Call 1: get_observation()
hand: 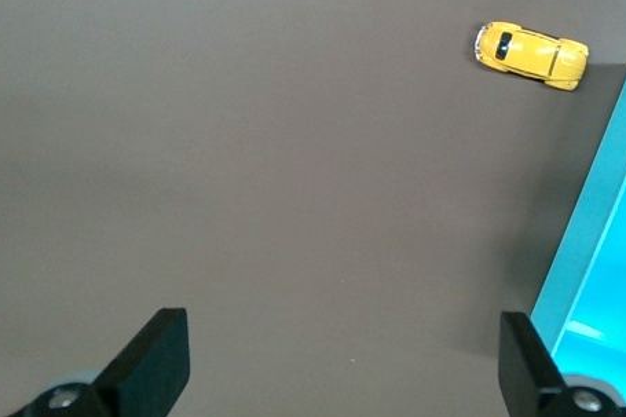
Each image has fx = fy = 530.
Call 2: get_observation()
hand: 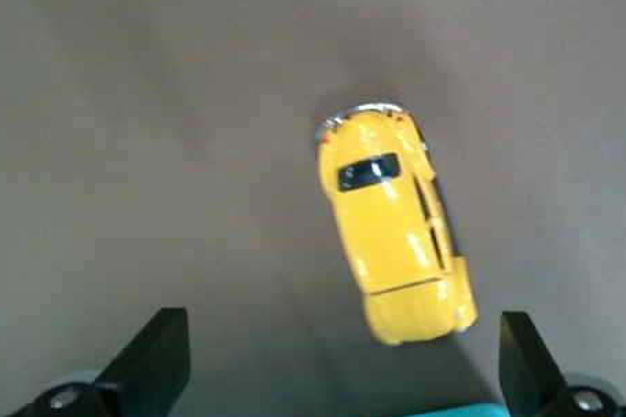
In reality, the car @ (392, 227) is 4 centimeters wide.
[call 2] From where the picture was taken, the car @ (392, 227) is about 21 centimeters away.
